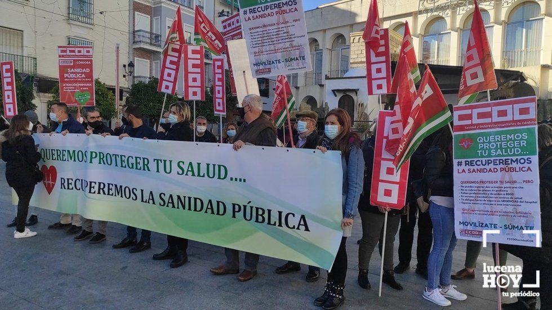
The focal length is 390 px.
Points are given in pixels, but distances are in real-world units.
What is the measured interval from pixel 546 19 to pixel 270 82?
27684 millimetres

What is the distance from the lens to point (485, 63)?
4.37 m

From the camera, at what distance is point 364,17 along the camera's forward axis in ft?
84.7

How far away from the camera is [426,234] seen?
461cm

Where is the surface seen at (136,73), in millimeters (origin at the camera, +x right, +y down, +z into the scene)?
(-10515, -6114, 29406)

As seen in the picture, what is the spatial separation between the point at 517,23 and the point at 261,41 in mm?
20777

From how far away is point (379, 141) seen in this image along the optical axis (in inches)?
155

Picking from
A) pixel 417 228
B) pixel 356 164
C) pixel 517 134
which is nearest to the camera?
pixel 517 134

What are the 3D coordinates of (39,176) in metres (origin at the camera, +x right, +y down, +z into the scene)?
(-3.49, 0.31, 5.78)

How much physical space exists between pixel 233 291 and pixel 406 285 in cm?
185

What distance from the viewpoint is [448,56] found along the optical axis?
22.9 metres

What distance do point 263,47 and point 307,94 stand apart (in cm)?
2459

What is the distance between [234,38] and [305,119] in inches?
158

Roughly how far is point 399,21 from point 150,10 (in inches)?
735

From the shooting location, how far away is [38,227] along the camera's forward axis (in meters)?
6.32

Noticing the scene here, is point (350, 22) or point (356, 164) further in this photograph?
point (350, 22)

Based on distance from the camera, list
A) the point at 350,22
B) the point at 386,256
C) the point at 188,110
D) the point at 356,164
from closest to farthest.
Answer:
the point at 356,164
the point at 386,256
the point at 188,110
the point at 350,22

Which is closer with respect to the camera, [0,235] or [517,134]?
[517,134]

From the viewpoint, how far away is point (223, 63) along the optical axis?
26.7 ft

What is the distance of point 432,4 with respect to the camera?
23.1 metres

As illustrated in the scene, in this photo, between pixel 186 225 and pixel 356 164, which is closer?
pixel 356 164

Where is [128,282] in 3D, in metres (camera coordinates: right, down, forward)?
(-1.57, 1.35, 4.15)

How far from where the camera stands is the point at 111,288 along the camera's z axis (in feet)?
13.0
